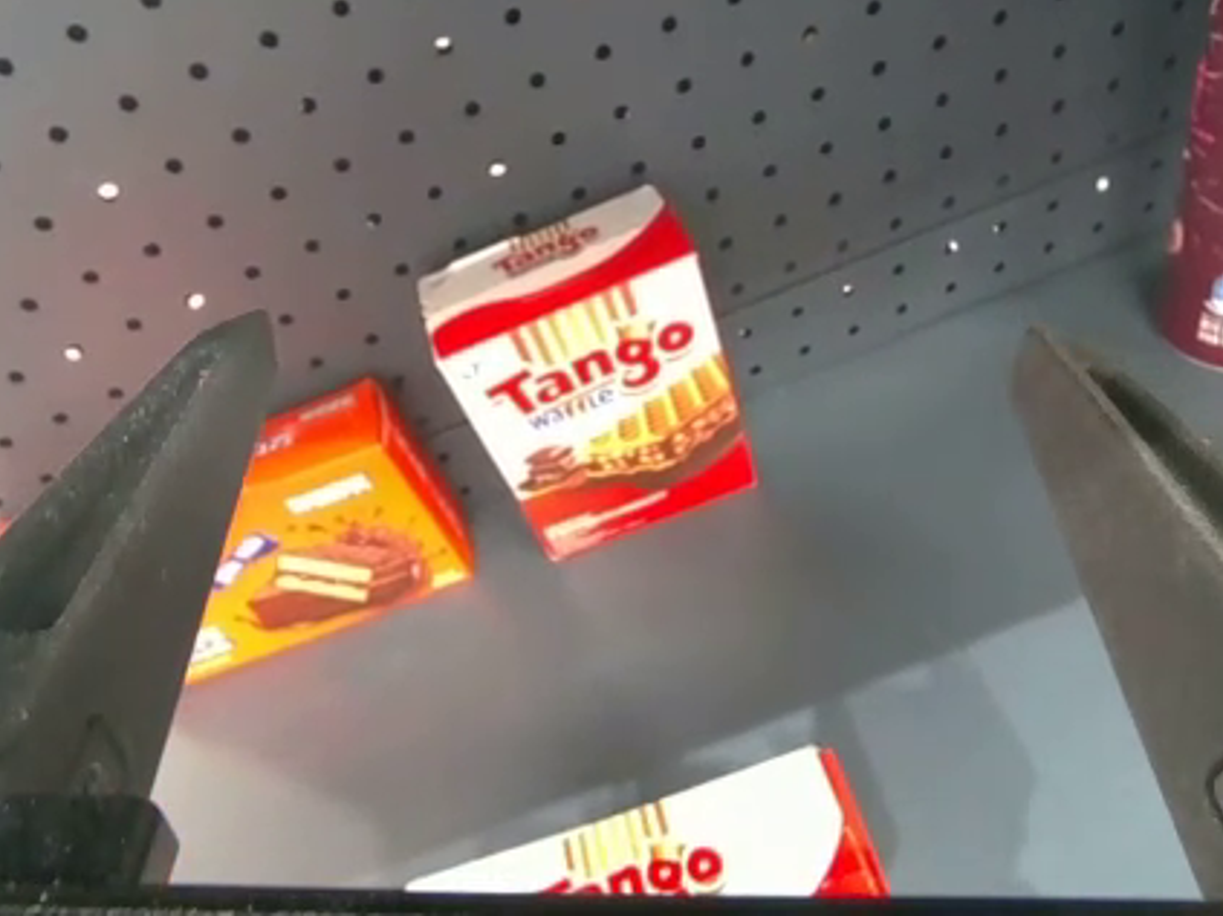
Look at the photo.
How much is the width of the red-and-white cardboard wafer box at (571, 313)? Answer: roughly 88 millimetres
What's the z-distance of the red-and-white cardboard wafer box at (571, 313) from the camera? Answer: roughly 301 millimetres
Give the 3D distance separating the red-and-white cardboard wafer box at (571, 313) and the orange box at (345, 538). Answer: roughly 125 millimetres
